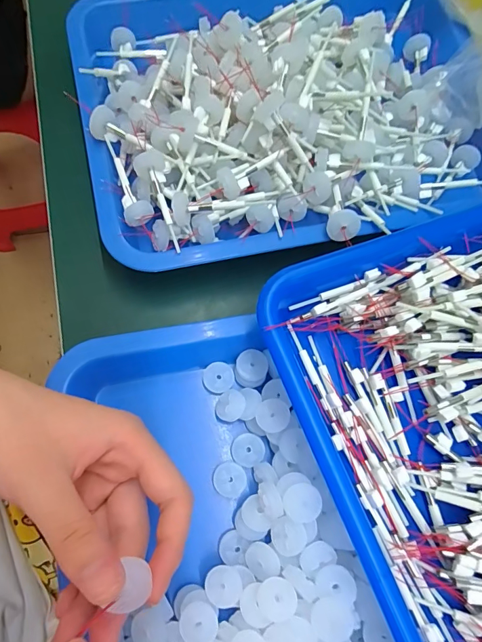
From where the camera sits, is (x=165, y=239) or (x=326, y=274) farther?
(x=165, y=239)

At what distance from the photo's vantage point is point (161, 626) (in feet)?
0.65

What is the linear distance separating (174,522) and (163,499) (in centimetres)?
1.1

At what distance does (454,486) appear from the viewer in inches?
8.55

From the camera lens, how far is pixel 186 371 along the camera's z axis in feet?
0.88

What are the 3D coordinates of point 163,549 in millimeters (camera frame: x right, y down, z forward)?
(-33, 96, 153)

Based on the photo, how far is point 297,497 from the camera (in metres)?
0.21

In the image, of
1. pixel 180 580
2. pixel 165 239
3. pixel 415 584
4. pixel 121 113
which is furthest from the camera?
pixel 121 113

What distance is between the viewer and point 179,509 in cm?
16.5

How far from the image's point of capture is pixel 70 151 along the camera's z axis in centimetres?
33.2

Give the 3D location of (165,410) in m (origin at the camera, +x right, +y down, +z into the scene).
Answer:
(-0.053, 0.063, 0.262)

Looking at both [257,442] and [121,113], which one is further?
[121,113]

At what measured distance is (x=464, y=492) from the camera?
21.4cm

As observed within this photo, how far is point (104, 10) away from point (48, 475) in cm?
37.9

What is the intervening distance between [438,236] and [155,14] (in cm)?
30.5

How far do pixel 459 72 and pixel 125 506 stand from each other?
1.308 feet

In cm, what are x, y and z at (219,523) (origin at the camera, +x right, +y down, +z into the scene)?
(-1.4, 12.9, 23.8)

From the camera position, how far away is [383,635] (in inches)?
8.00

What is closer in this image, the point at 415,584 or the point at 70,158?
the point at 415,584

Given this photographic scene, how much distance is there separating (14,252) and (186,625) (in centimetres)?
117.1

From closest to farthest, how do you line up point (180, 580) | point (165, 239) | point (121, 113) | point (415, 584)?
point (415, 584)
point (180, 580)
point (165, 239)
point (121, 113)

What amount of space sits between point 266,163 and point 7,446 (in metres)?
0.23

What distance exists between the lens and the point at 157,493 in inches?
6.60
